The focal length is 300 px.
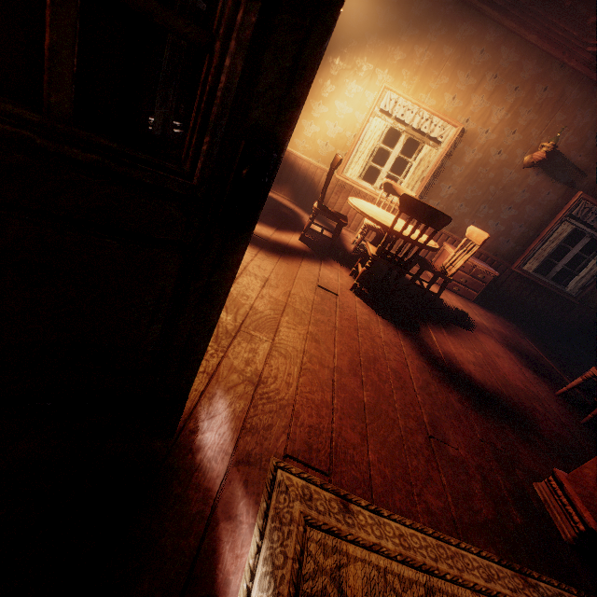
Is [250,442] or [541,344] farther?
[541,344]

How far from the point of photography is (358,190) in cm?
577

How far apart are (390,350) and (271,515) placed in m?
1.89

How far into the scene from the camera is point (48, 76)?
2.18 ft

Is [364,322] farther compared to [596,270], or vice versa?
[596,270]

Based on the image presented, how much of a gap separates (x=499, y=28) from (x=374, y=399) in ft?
19.5

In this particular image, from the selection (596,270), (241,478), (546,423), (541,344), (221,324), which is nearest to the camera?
(241,478)

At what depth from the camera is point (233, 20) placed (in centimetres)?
70

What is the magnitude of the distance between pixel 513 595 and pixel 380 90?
6.06 meters

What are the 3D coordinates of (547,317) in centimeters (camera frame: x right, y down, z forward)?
(534, 41, 641)

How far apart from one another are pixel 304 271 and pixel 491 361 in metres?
2.55

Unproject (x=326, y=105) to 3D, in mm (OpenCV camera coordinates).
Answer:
(501, -3393, 5258)

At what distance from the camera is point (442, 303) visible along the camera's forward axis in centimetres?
482

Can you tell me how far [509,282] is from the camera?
618 cm

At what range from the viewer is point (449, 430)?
218 cm

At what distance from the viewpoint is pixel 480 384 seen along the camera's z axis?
3.02 metres

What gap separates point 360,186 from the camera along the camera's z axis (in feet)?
18.7

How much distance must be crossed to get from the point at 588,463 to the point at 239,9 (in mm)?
2866

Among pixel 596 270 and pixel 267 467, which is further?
pixel 596 270

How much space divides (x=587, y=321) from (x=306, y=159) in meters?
6.77

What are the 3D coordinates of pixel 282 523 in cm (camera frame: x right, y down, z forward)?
(-6, 89, 119)

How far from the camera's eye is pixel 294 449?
1.50 m

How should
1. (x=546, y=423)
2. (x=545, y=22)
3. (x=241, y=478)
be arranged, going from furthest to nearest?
1. (x=545, y=22)
2. (x=546, y=423)
3. (x=241, y=478)
